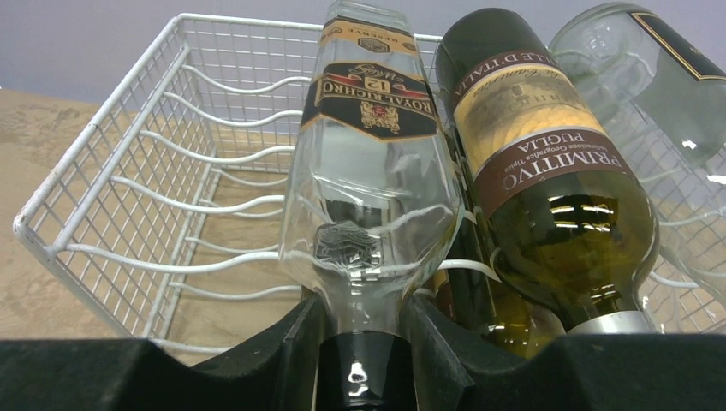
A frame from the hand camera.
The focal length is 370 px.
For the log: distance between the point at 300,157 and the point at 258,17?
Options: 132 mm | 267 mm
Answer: 267 mm
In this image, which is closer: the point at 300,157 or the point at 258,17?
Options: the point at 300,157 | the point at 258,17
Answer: the point at 300,157
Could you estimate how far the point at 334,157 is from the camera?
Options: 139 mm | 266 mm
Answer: 139 mm
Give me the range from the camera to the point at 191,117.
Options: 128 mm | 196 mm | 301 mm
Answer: 301 mm
